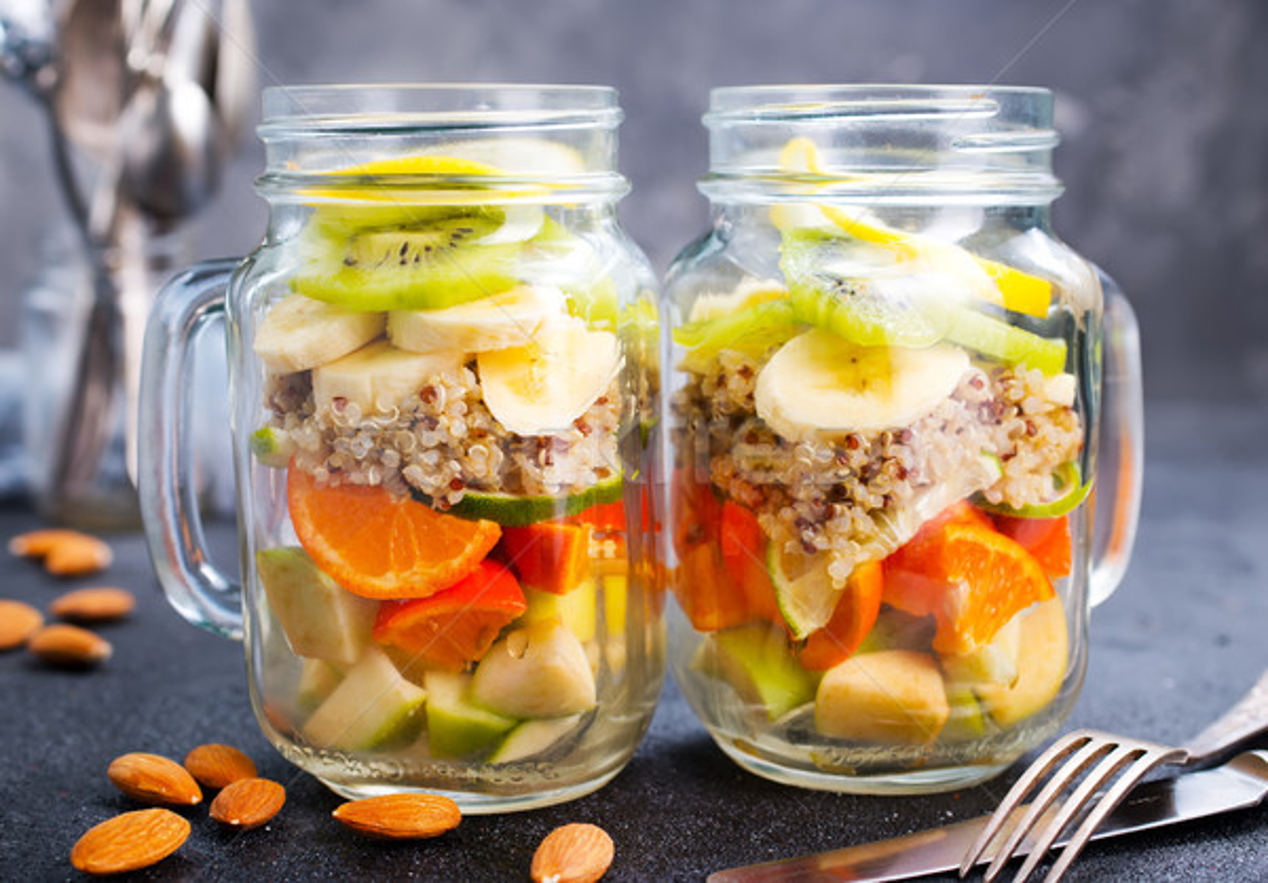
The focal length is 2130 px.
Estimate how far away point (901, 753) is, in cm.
40.3
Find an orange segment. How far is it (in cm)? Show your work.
Pixel: (383, 539)
Edge pixels: (290, 514), (478, 562)
Span in pixels = √((478 − 290)² + (562 − 514)²) = 194 px
Actual span ≈ 3.5 cm
Distance = focal length × actual span ÷ span in pixels = 2130 × 3.5 ÷ 194 = 38.4 cm
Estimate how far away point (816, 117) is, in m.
0.401
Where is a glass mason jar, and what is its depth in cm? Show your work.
Pixel: (432, 442)
Edge pixels: (413, 87), (444, 791)
Span in pixels = √((444 − 413)² + (791 − 87)²) = 705 px
Actual span ≈ 12.8 cm
Distance = focal length × actual span ÷ span in pixels = 2130 × 12.8 ÷ 705 = 38.7 cm
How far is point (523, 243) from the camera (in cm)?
39.0
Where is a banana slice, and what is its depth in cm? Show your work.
Pixel: (852, 385)
Edge pixels: (755, 393), (962, 374)
Span in pixels = √((962 − 755)² + (393 − 374)²) = 208 px
Actual span ≈ 3.7 cm
Distance = focal length × actual span ÷ span in pixels = 2130 × 3.7 ÷ 208 = 37.9 cm
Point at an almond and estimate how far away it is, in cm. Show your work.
Pixel: (400, 816)
Edge pixels: (334, 816), (461, 816)
Span in pixels = 461 − 334 = 127 px
Actual span ≈ 2.3 cm
Distance = focal length × actual span ÷ span in pixels = 2130 × 2.3 ÷ 127 = 38.6 cm
